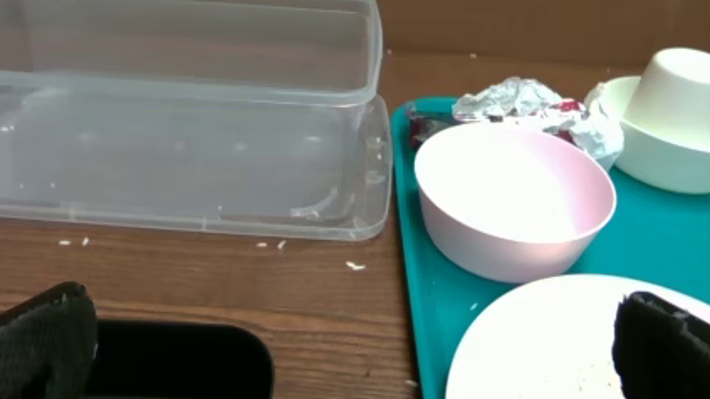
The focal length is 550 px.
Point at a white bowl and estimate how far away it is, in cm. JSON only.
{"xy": [517, 195], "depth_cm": 37.2}
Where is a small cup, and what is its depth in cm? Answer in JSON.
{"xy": [682, 101], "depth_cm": 38.4}
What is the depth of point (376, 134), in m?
0.45
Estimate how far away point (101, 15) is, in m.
0.44
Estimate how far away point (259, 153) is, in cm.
31.9
